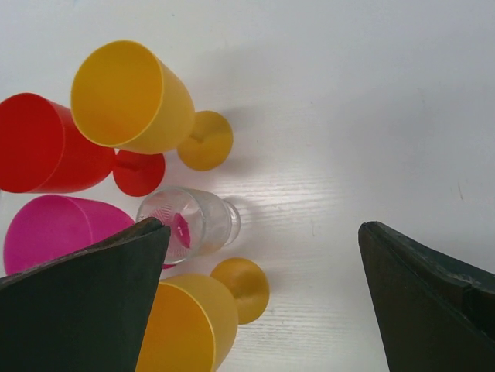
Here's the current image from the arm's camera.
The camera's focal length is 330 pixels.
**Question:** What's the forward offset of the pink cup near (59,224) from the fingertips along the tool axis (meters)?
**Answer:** 0.077

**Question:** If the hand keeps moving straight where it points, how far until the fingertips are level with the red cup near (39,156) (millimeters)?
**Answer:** 123

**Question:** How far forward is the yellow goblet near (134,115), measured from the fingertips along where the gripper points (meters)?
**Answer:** 0.164

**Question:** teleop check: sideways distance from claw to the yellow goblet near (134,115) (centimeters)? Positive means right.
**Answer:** -12.1

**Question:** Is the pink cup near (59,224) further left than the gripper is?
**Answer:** Yes

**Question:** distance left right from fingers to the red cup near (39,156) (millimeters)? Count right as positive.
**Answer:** -200

